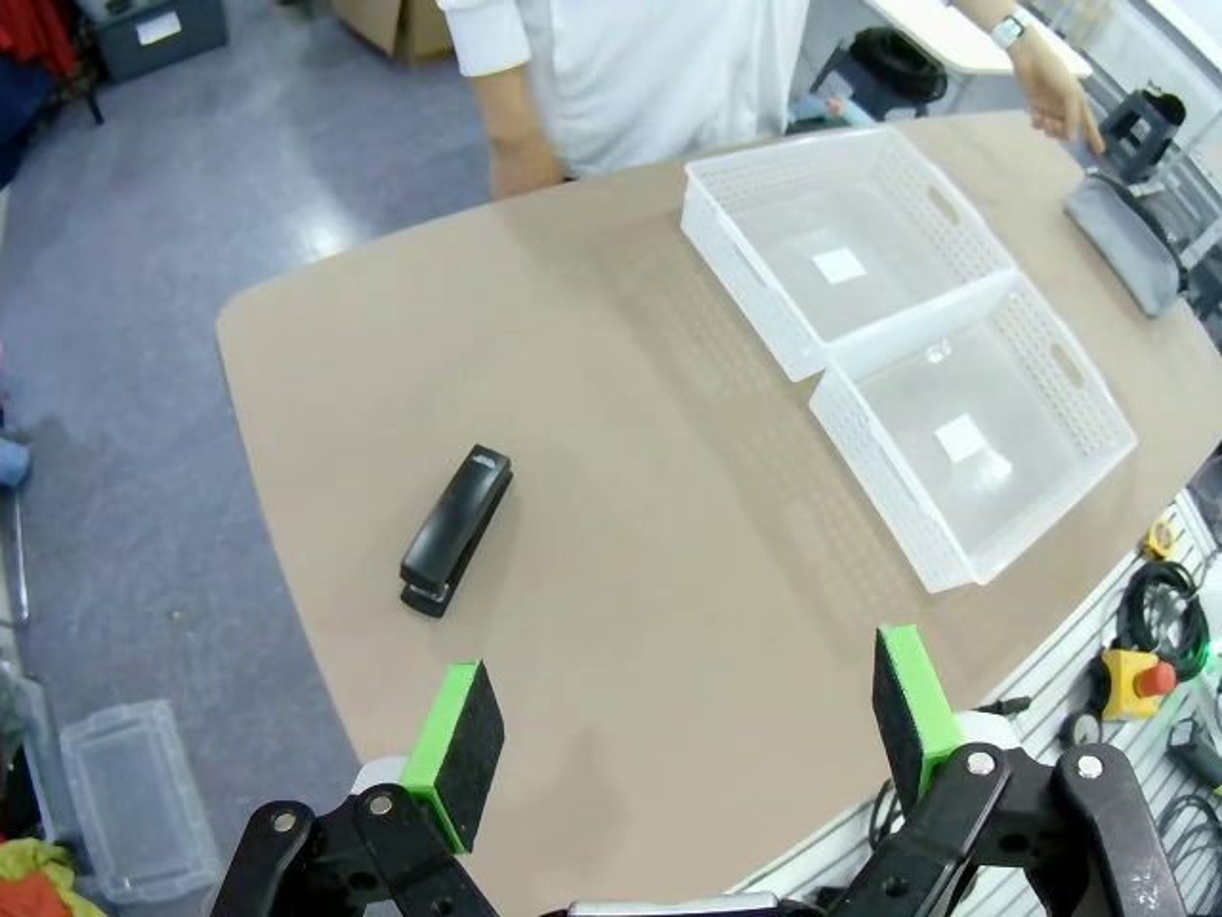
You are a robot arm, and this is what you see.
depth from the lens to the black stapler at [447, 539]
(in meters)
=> 0.430
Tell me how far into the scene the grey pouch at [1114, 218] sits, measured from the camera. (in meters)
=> 0.742
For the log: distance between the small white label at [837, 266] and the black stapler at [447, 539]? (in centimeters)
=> 46.7
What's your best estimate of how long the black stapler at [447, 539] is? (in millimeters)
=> 121
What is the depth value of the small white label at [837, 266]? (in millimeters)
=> 651
